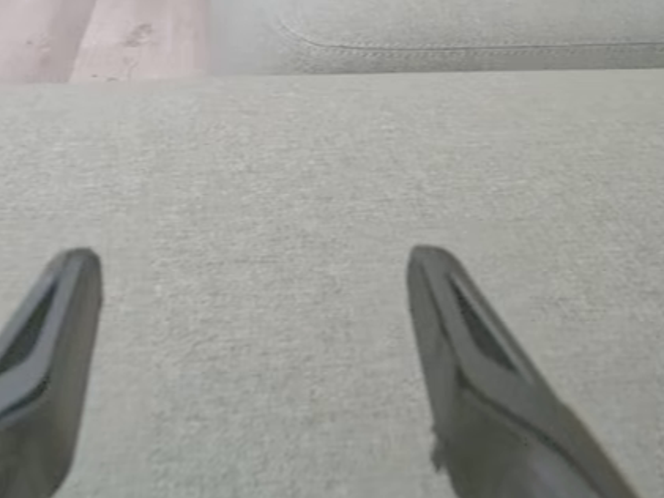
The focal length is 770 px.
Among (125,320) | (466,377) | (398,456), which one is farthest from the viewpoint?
(125,320)

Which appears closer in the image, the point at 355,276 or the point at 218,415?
the point at 218,415

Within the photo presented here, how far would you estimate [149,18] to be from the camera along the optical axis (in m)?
1.61

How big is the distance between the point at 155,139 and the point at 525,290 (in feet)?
0.56

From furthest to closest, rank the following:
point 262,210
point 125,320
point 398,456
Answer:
1. point 262,210
2. point 125,320
3. point 398,456

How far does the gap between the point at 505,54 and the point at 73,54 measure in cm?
105.8

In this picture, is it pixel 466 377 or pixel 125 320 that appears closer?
pixel 466 377

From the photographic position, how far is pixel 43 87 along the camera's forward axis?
1.334ft

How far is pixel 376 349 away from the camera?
0.22 metres

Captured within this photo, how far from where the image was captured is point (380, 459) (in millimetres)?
194

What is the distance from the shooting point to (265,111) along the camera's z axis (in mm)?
366

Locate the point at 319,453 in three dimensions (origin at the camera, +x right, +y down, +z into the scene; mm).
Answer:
(-4, 51, 194)

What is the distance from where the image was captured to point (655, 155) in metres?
0.33

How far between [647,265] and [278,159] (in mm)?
142

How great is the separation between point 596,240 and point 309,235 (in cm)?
9.8

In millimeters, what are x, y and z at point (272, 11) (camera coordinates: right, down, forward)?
(-52, -203, 648)

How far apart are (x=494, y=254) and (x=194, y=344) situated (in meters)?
0.10

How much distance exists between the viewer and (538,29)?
60.2cm

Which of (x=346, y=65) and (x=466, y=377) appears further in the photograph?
(x=346, y=65)

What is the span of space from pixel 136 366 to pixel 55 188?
0.11 meters

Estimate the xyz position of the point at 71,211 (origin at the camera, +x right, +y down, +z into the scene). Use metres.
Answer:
(-0.096, -0.014, 0.276)

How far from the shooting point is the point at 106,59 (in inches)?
55.46

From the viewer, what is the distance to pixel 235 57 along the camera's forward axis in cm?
69.7
